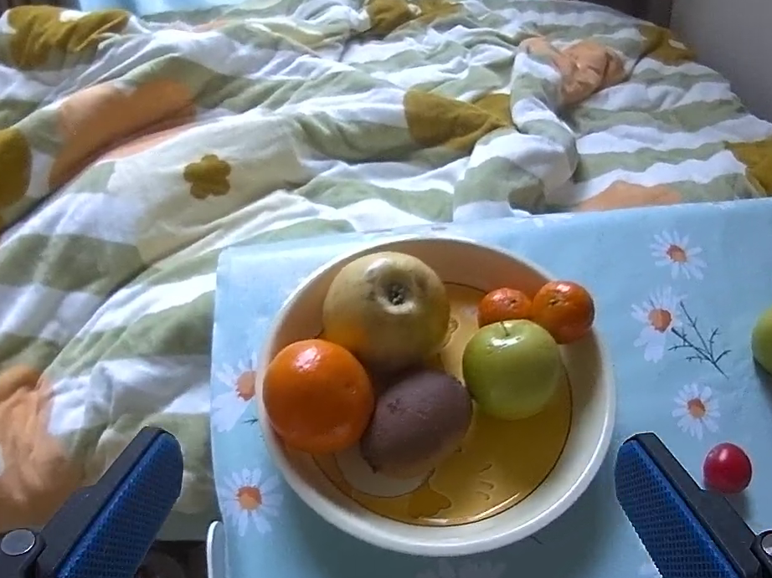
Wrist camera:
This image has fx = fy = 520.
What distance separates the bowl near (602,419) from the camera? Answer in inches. Approx. 10.2 inches
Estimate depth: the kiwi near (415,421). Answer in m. Approx. 0.250 meters
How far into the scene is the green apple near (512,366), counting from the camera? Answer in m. Approx. 0.256 meters
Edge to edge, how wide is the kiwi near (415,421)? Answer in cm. Approx. 6.3 centimeters
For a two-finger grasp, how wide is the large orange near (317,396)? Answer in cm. Approx. 5.3 centimeters
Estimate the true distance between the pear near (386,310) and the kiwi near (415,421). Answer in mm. Approx. 58 millimeters
